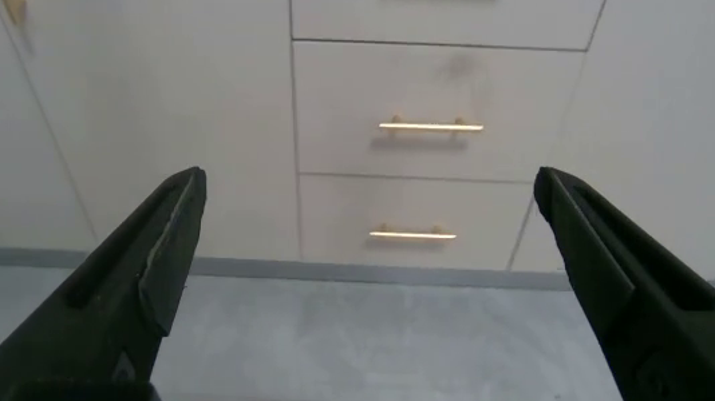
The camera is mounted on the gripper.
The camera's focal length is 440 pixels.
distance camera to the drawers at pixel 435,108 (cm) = 61
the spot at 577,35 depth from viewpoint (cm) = 55
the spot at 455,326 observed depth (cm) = 82
